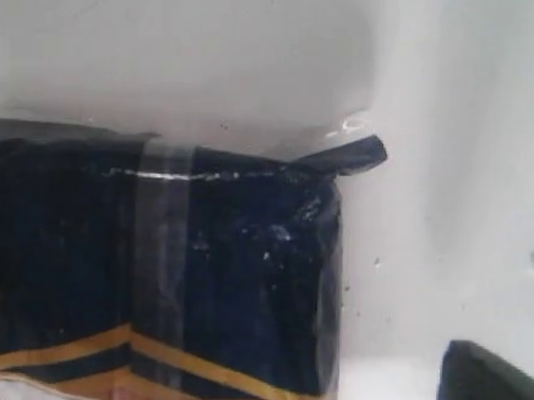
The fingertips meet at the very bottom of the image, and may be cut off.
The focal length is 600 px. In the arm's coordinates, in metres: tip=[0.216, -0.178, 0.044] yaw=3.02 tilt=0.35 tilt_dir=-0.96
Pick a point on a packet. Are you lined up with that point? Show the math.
Packet: at (146, 266)
Where the gripper would land: (207, 385)
Gap right in the picture ≈ -0.009 m
Gap up in the picture ≈ 0.025 m
Picture right, in the arm's axes = (cos(yaw), sin(yaw)) = (cos(3.02), sin(3.02)) = (-0.993, 0.121)
Picture up, in the arm's axes = (-sin(yaw), cos(yaw)) = (-0.121, -0.993)
Move = gap right × picture right + gap up × picture up = -0.009 × (-0.993, 0.121) + 0.025 × (-0.121, -0.993) = (0.006, -0.026) m
New position = tip + move = (0.216, -0.178) + (0.006, -0.026) = (0.222, -0.204) m
Length of the move = √(0.006² + (-0.026)²) = 0.027 m
Lined up (within 0.02 m)? 0.027 ≥ 0.02, so no
